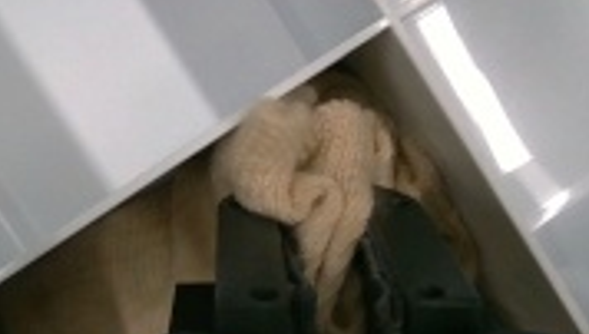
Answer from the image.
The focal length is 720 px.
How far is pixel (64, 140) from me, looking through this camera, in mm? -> 139
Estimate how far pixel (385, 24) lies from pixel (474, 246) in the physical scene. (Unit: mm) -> 32
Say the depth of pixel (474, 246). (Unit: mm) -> 97
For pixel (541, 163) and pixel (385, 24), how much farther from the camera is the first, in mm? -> 61
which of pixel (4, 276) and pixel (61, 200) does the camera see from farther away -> pixel (61, 200)
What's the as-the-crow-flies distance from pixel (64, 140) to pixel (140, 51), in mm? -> 23
